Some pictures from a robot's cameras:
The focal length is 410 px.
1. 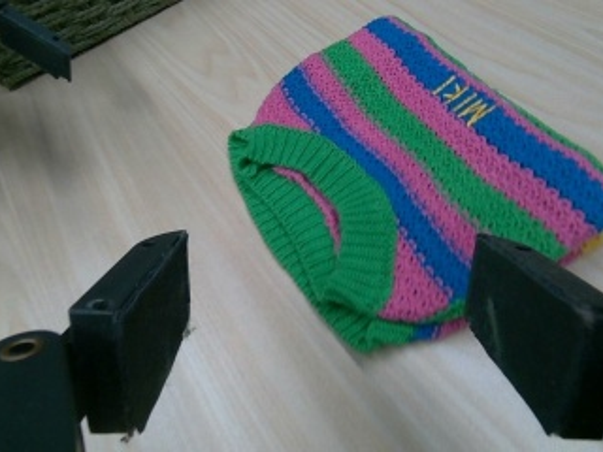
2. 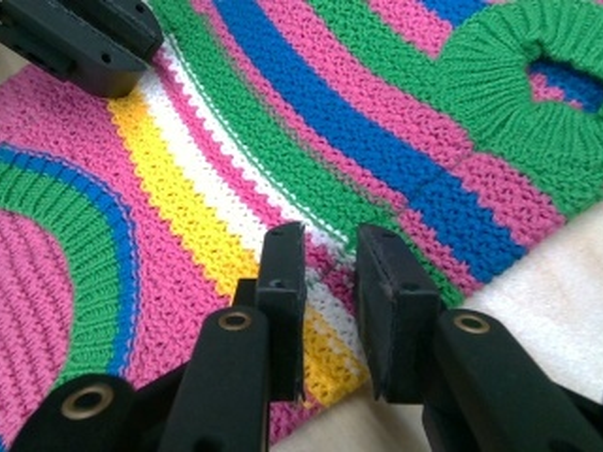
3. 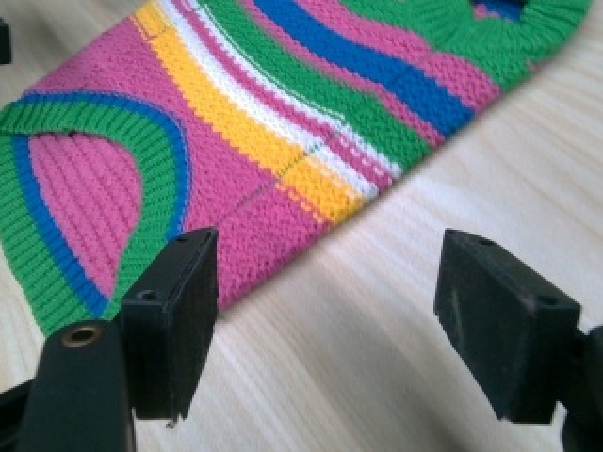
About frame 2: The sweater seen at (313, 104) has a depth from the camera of 11.8 centimetres.
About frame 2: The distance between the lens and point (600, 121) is 9.7 centimetres.
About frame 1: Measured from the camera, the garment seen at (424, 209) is 17.8 centimetres away.
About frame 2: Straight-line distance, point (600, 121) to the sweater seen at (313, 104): 7.0 centimetres.
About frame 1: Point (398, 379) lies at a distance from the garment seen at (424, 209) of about 7.1 centimetres.
